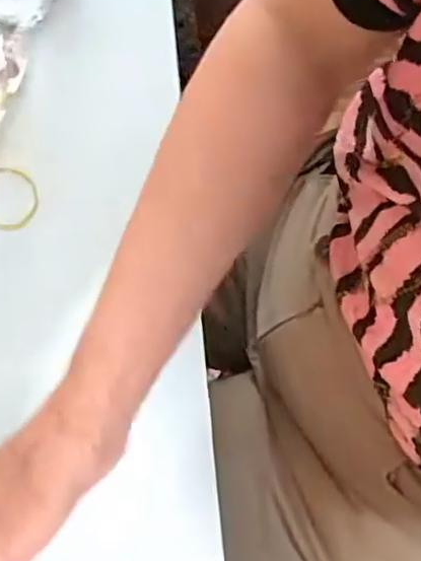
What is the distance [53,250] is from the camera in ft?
1.40

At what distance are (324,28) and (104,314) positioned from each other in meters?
0.17

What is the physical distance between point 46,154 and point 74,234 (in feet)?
0.20

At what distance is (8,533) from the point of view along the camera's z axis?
0.906ft

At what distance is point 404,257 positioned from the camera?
13.04 inches

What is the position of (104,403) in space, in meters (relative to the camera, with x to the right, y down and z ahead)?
(-0.046, 0.052, 0.290)

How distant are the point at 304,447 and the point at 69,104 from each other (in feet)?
0.96

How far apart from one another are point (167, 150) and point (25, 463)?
0.497 feet

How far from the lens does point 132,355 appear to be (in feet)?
0.97

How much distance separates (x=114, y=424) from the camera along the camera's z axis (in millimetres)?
291

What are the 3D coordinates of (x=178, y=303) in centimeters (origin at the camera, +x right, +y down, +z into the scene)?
(-1.5, 1.0, 30.5)

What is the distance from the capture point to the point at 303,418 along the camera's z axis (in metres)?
0.46

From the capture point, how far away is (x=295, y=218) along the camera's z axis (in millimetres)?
452

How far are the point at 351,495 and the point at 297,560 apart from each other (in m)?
0.07

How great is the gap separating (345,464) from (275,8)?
0.930 feet

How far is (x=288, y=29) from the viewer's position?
307mm

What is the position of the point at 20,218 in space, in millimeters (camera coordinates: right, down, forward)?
(-125, -41, 426)

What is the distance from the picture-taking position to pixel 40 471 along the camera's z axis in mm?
279
